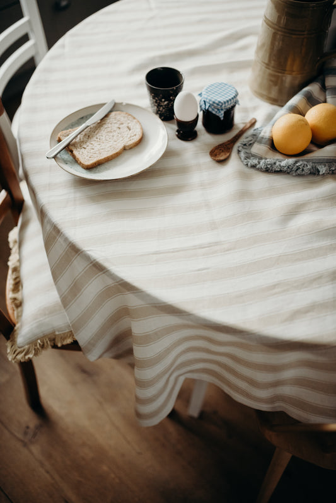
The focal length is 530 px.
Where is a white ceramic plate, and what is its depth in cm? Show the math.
Pixel: (127, 157)
Endpoints: (51, 147), (167, 139)
Size in pixels = sqrt((167 - 51)^2 + (147 - 139)^2) = 116 px
Physical size: about 22.6 cm
Depth = focal length * physical size / size in pixels = 530 * 22.6 / 116 = 103.3 cm
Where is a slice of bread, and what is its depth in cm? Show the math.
Pixel: (104, 139)
Endpoints: (70, 153), (140, 124)
Size in pixels = sqrt((140 - 70)^2 + (153 - 124)^2) = 76 px
Physical size: about 14.9 cm
Depth = focal length * physical size / size in pixels = 530 * 14.9 / 76 = 103.9 cm
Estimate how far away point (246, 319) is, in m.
0.823
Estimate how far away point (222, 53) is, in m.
1.270
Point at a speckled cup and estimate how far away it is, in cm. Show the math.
Pixel: (164, 90)
Endpoints: (162, 120), (164, 66)
Size in pixels = sqrt((164 - 162)^2 + (120 - 66)^2) = 54 px
Physical size: about 11.1 cm
Depth = focal length * physical size / size in pixels = 530 * 11.1 / 54 = 108.9 cm
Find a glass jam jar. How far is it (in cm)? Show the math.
Pixel: (218, 107)
Endpoints: (216, 133), (220, 82)
Size in pixels = sqrt((220 - 216)^2 + (133 - 82)^2) = 51 px
Physical size: about 10.1 cm
Depth = focal length * physical size / size in pixels = 530 * 10.1 / 51 = 105.0 cm
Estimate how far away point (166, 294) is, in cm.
84.5
